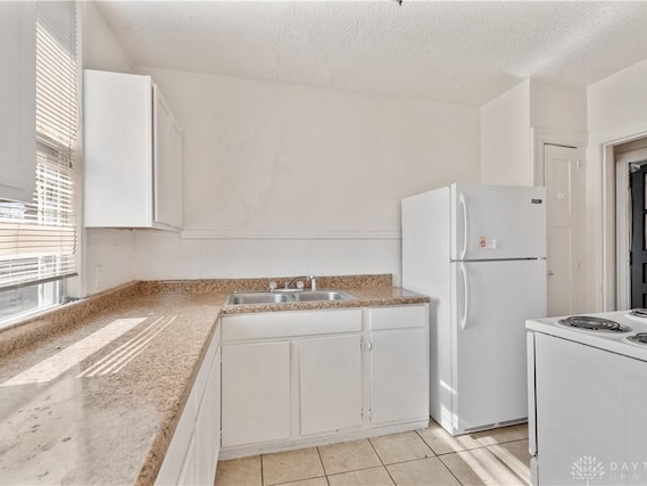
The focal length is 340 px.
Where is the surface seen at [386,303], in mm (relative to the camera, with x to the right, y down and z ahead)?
(404, 388, 2182)

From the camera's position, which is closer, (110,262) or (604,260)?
(110,262)

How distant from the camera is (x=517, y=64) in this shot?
2367 millimetres

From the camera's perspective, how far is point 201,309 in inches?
76.3

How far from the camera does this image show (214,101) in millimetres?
2594

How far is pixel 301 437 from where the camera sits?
2.08m

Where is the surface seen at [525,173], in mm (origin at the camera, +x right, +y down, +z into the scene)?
(1565, -536, 2590)

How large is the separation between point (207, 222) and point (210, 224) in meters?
0.03

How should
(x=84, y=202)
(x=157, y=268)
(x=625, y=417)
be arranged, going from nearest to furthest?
(x=625, y=417), (x=84, y=202), (x=157, y=268)

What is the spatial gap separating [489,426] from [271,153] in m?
2.46

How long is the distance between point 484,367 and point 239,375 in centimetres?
155

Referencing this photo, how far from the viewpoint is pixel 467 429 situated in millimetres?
2171

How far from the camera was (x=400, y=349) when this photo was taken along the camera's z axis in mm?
2205

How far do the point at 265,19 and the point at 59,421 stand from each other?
6.71 feet

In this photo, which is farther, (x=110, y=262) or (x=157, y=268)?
(x=157, y=268)

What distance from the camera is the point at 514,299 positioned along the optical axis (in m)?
2.22

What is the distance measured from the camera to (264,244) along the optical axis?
265 centimetres

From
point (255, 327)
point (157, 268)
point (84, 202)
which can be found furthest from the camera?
point (157, 268)

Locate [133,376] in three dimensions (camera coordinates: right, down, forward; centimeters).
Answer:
(-53, 38, 98)

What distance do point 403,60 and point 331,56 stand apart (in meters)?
0.50

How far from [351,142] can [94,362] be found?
91.2 inches

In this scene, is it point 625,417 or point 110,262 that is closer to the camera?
point 625,417

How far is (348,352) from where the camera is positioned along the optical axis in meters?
2.13
